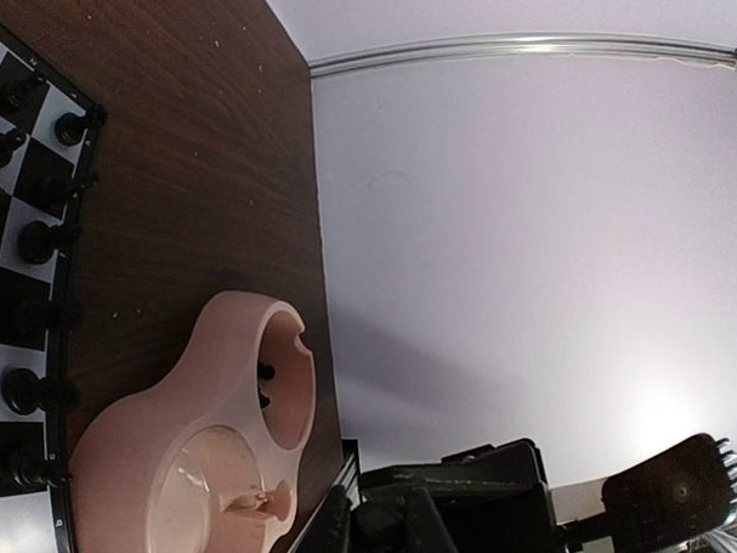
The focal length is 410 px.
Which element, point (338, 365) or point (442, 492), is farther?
point (338, 365)

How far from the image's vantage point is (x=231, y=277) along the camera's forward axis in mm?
361

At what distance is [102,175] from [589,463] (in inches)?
31.15

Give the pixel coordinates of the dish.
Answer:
(157, 428)

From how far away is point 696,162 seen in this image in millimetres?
602

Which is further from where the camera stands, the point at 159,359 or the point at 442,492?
the point at 159,359

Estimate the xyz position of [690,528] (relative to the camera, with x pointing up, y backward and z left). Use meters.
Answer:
(-0.086, -0.092, -0.111)

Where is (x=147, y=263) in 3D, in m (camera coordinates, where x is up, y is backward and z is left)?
(0.010, -0.247, 0.148)

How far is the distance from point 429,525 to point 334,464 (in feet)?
1.883

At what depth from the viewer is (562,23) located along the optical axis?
612 mm

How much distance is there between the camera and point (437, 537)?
6.7 cm

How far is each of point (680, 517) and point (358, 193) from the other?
26.63 inches

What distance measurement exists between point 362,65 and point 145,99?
57.5 cm

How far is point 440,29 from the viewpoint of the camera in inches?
25.53

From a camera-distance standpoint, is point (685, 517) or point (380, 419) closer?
point (685, 517)

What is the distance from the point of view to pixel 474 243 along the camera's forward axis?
67.7cm

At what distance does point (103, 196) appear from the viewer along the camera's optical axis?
209 millimetres

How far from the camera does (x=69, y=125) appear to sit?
15.7 cm
